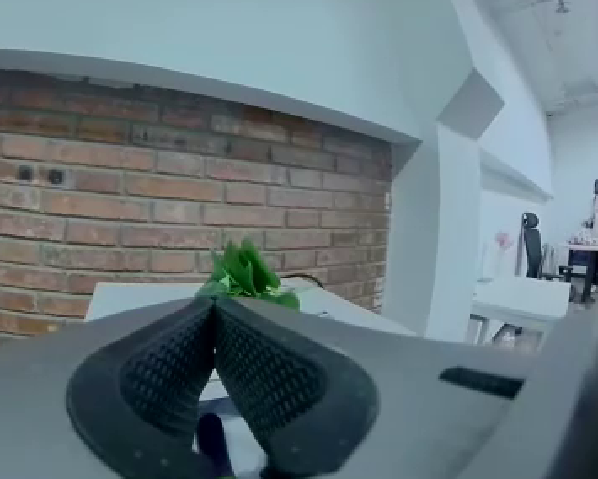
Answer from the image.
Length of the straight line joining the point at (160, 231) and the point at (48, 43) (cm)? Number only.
45.2
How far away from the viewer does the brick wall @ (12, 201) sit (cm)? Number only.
30.0
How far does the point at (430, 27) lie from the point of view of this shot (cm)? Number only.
71.6
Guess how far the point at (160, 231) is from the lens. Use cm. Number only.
51.0
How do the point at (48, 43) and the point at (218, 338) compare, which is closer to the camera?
point at (218, 338)
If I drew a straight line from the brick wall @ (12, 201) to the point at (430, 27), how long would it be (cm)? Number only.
133.6
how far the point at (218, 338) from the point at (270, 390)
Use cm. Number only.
3.4
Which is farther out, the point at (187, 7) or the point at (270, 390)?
point at (187, 7)
